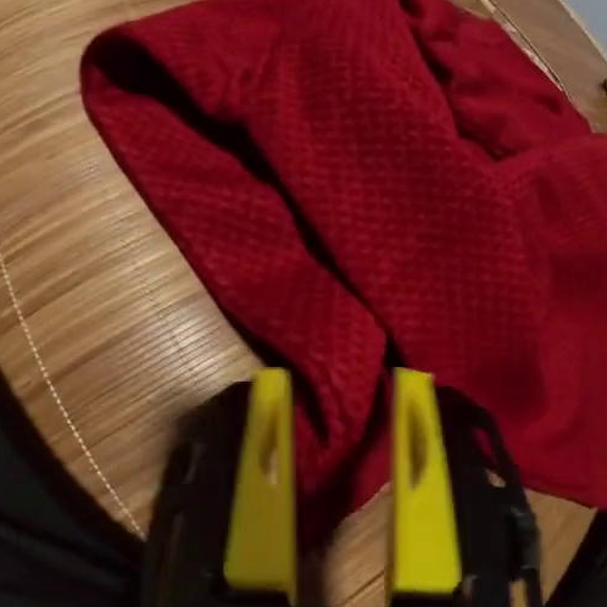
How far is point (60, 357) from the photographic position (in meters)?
0.166

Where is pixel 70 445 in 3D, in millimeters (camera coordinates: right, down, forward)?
(-134, 71, 157)

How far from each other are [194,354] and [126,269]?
64mm

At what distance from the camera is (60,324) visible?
0.558 feet

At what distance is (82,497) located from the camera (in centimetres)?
14.9

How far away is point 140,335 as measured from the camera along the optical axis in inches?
7.07

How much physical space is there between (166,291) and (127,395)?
0.061 m

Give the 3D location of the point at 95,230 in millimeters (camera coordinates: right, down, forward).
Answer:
(-123, -48, 185)

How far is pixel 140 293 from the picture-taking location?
7.27 inches

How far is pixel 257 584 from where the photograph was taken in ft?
0.169

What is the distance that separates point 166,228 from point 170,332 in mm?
60

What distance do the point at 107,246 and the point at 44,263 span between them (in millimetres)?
42

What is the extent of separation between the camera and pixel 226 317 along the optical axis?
0.192 metres

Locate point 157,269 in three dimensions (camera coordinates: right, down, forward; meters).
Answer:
(-0.083, -0.021, 0.189)

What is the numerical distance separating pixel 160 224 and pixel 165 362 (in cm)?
8.0

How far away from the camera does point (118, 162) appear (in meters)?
0.195

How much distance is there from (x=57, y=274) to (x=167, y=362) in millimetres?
87

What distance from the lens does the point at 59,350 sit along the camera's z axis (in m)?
0.167
